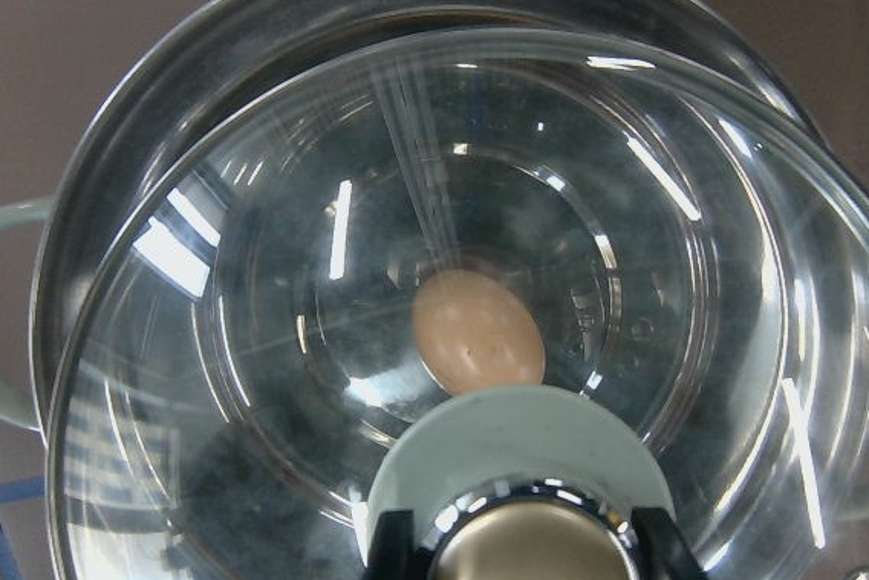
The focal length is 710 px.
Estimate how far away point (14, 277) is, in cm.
32.4
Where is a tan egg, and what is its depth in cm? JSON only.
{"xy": [476, 334], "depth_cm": 25.6}
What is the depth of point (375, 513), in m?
0.159
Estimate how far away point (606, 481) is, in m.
0.156
